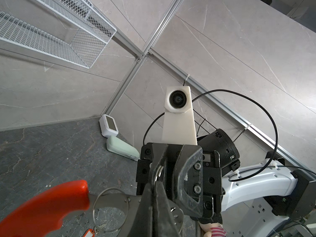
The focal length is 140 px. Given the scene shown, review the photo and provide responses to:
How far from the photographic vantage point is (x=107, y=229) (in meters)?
0.397

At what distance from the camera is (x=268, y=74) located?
67.5 centimetres

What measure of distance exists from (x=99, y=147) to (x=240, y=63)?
76.8 cm

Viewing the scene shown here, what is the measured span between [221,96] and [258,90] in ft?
0.534

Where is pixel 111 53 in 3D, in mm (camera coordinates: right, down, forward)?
(-208, -267, 602)

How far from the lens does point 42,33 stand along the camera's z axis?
12.50 inches

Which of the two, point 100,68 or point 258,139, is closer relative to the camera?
point 100,68

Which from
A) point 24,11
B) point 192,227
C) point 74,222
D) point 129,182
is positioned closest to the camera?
point 24,11

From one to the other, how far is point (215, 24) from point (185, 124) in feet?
2.423

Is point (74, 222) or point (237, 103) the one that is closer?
point (74, 222)

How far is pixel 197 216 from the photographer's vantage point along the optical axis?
0.139 m

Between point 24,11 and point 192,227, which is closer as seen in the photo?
point 24,11

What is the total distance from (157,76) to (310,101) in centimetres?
72.0

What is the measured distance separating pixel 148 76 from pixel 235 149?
669 mm

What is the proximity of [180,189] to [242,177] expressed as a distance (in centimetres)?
26.3

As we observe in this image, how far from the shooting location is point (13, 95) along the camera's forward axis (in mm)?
387

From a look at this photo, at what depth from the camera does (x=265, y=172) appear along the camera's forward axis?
12.78 inches

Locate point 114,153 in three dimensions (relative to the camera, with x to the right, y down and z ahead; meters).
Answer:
(-0.204, 0.151, 0.661)

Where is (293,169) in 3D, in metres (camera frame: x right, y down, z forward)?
(0.297, 0.104, 0.325)

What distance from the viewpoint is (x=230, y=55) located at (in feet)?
2.311

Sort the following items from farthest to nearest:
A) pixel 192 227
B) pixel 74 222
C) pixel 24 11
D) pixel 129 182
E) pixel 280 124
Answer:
pixel 280 124 > pixel 192 227 > pixel 129 182 > pixel 74 222 > pixel 24 11

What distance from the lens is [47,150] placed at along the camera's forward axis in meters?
0.451

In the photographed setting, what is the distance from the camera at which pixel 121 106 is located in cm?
87.6
